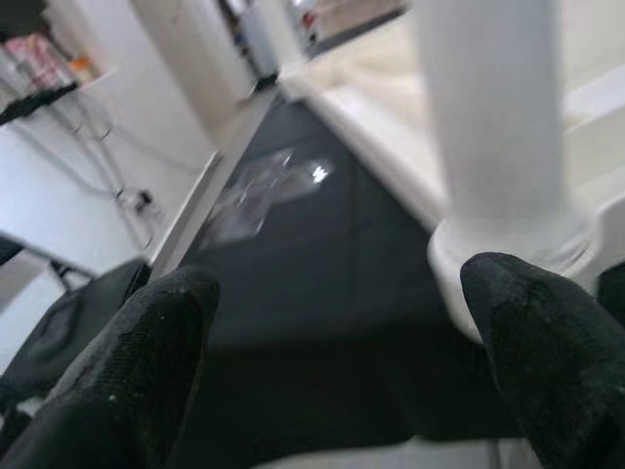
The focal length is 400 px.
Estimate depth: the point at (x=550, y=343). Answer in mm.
around 67 mm
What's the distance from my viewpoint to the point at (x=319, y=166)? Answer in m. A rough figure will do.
around 0.45 m
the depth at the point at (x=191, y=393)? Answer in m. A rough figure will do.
around 0.08 m
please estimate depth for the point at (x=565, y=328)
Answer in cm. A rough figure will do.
around 7 cm
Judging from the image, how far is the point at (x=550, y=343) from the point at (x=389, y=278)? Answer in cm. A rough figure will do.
around 19 cm
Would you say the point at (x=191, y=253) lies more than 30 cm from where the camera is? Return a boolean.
true
